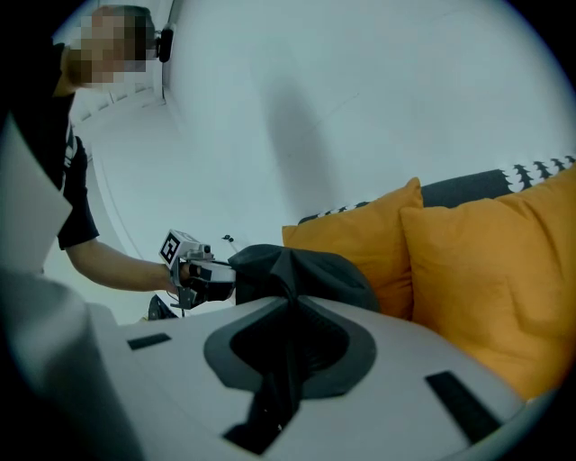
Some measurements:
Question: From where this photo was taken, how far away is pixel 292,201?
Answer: around 65.7cm

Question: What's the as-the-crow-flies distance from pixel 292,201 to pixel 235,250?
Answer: around 92.8cm

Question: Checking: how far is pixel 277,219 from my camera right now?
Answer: around 82.8cm

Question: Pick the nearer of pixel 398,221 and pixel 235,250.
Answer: pixel 398,221

